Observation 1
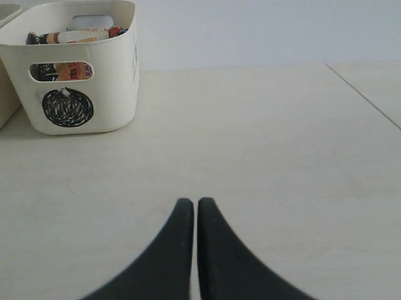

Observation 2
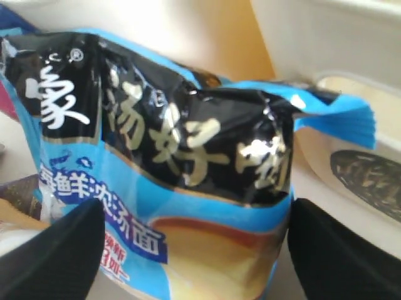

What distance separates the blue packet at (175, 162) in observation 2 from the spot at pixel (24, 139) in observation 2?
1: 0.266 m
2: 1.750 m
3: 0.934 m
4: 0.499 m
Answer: 1: 0.266 m
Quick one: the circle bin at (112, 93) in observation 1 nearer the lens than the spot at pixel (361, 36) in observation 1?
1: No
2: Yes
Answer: 2: Yes
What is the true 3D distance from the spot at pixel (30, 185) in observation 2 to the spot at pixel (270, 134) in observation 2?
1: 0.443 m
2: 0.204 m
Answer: 2: 0.204 m
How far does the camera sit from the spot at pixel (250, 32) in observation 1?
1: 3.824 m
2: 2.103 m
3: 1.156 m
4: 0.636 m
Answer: 4: 0.636 m
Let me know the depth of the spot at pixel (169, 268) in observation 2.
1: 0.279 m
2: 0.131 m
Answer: 2: 0.131 m
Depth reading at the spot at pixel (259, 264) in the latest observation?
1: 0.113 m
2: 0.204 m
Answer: 1: 0.113 m
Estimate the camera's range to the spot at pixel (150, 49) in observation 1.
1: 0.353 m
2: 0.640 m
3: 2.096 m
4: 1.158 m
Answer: 2: 0.640 m
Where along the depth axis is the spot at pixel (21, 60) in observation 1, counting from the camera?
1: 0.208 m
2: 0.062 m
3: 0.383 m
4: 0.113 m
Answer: 3: 0.383 m
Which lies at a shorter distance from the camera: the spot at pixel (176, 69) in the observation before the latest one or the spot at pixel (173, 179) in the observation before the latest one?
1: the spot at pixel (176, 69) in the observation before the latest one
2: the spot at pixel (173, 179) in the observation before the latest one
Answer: 2: the spot at pixel (173, 179) in the observation before the latest one
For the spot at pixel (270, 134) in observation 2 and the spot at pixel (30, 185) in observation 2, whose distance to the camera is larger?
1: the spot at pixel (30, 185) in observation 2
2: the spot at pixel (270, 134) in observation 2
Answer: 1: the spot at pixel (30, 185) in observation 2
